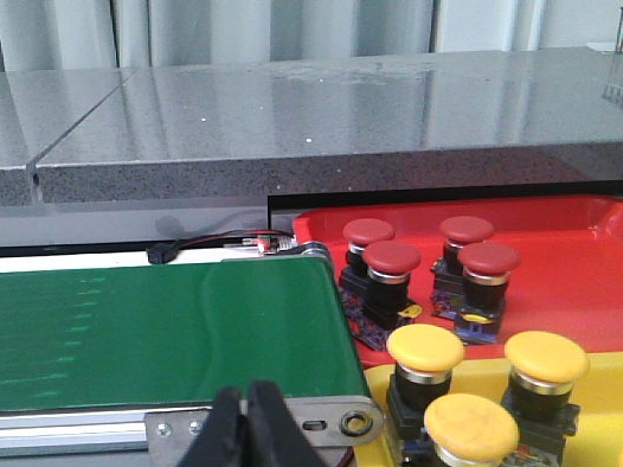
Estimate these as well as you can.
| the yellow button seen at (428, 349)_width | 3.7 cm. |
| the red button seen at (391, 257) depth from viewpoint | 39.4 cm. |
